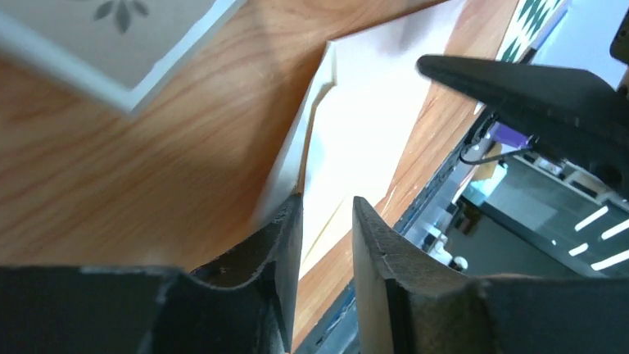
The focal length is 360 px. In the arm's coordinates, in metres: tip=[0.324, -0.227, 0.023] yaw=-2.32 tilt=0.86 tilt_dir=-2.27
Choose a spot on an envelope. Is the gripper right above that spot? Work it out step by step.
Envelope: pixel (340, 155)
Where the gripper would land: (304, 185)
Offset right in the picture ≈ 0.025 m
Offset up in the picture ≈ -0.002 m
Picture right, in the arm's axes = (cos(yaw), sin(yaw)) = (cos(-2.32), sin(-2.32)) = (-0.681, -0.732)
Picture up, in the arm's axes = (-sin(yaw), cos(yaw)) = (0.732, -0.681)
Move = offset right * picture right + offset up * picture up = 0.025 * (-0.681, -0.732) + (-0.002) * (0.732, -0.681) = (-0.018, -0.017) m
Target = tip + move = (0.324, -0.227) + (-0.018, -0.017) = (0.306, -0.244) m
Distance to move = sqrt((-0.018)^2 + (-0.017)^2) = 0.025 m
Lined up (within 0.02 m)? 0.025 >= 0.02, so no
